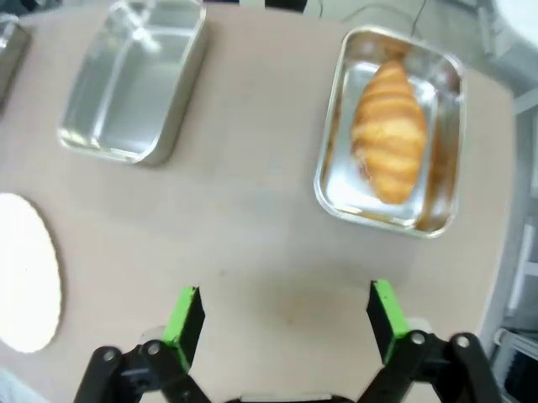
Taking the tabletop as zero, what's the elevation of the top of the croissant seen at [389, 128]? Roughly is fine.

Its top is 5 cm up.

